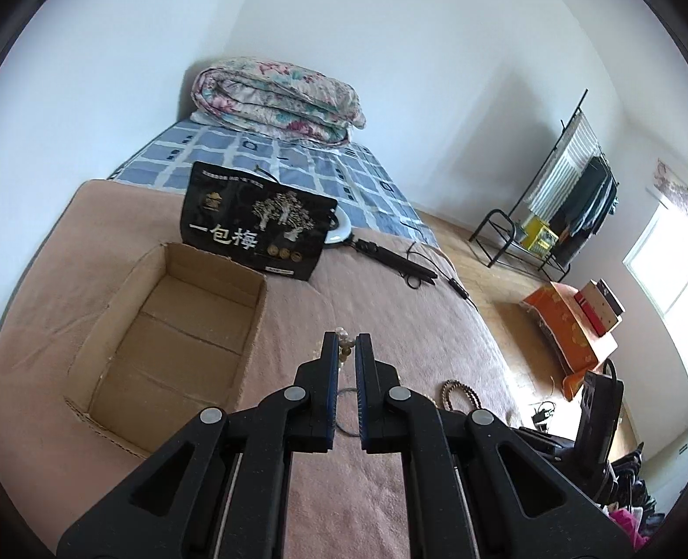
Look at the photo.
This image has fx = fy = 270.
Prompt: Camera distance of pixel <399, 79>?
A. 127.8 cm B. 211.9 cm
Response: A

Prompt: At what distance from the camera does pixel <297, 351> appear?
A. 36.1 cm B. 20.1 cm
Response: A

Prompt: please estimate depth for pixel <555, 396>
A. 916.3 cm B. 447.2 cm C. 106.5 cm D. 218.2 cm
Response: C

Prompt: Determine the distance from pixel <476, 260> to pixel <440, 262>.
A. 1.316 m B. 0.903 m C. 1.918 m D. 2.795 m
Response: A

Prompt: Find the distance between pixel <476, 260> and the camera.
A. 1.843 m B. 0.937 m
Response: A

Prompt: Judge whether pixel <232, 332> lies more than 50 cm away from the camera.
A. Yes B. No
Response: B

